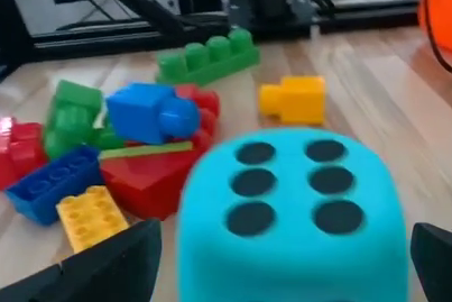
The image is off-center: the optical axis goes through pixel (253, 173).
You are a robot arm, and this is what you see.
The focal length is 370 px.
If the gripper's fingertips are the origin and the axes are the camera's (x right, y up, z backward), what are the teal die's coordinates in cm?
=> [0.1, -0.5, -0.2]
